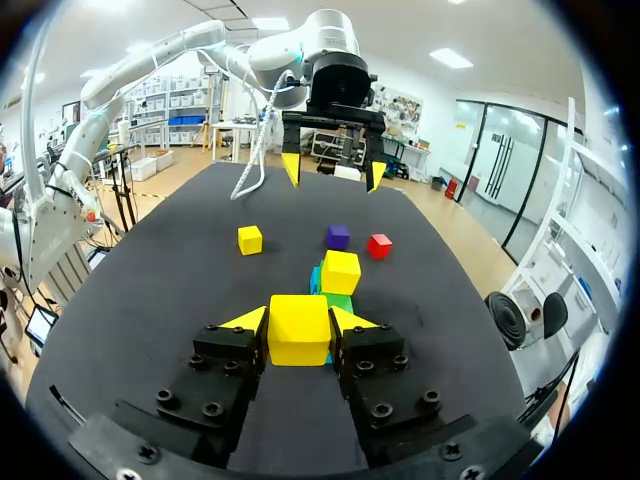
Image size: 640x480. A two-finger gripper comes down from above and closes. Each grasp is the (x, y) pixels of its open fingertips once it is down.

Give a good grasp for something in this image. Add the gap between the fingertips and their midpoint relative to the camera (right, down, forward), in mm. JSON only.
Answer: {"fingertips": [[366, 238], [389, 261]], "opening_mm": 67, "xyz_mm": [126, 30, 361]}

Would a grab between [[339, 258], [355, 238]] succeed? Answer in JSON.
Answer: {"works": false, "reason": "slips"}

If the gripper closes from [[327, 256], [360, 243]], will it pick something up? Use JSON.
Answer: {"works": false, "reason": "slips"}

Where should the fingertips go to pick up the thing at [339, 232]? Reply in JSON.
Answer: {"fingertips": [[322, 232], [352, 249]]}

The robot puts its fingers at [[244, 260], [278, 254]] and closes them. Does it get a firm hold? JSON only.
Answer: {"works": false, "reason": "misses"}

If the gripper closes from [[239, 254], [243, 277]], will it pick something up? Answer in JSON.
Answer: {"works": false, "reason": "misses"}

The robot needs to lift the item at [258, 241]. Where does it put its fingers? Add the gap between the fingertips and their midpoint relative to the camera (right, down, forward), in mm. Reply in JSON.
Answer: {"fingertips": [[233, 247], [265, 242]], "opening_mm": 52, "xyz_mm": [-87, 19, 316]}

